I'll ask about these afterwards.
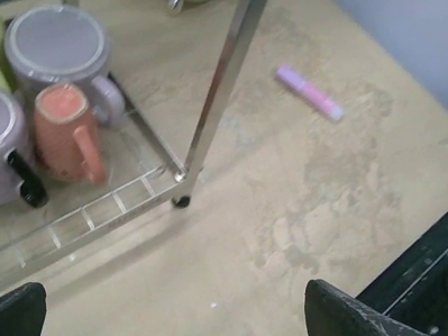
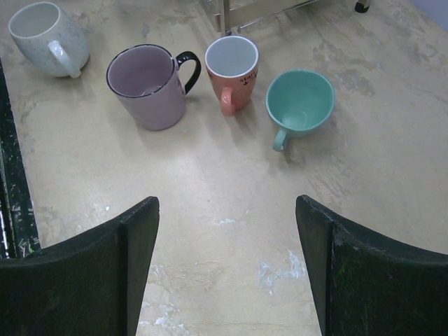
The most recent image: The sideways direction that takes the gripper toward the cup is left.
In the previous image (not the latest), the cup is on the left.
